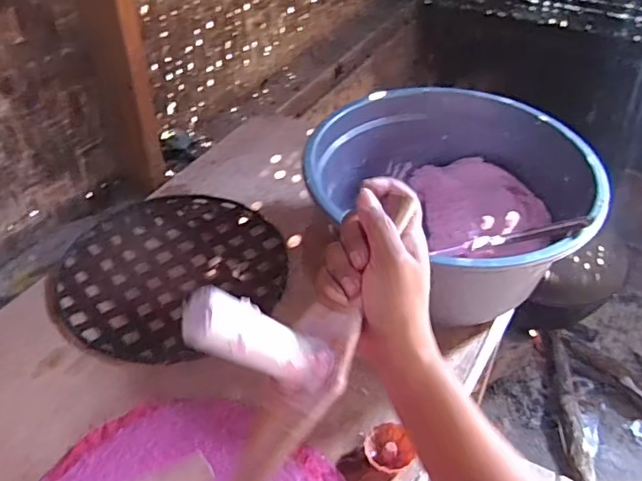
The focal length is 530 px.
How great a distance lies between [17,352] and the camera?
0.732 m

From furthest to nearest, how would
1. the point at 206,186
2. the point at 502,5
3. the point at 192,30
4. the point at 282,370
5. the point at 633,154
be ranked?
the point at 502,5 > the point at 633,154 > the point at 192,30 > the point at 206,186 > the point at 282,370

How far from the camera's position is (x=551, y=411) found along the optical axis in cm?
170.4

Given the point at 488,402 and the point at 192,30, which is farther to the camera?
the point at 488,402

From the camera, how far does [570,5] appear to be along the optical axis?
1.872 meters

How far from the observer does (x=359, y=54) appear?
1.703m

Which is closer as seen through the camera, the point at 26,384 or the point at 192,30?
the point at 26,384

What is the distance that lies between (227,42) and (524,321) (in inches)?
50.03

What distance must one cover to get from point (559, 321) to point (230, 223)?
4.493 ft

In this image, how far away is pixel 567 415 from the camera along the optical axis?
5.363 feet

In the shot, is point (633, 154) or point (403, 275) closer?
point (403, 275)

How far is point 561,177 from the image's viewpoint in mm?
840

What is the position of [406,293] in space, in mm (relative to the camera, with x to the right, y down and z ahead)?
(59, 38, 364)

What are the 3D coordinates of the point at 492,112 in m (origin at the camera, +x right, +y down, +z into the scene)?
(0.285, -0.207, 0.915)

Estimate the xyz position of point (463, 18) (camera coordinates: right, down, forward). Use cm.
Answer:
(52.4, -80.3, 207.3)

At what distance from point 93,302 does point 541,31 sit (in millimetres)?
1782

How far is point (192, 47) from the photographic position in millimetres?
1227

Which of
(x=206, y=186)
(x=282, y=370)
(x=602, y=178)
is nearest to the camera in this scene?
(x=282, y=370)

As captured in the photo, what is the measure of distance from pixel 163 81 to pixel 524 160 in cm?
75.3

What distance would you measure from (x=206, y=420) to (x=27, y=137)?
62.8 centimetres

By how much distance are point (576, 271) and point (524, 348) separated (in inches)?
13.50

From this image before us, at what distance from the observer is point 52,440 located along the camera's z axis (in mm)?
646

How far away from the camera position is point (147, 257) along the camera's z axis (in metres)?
0.882
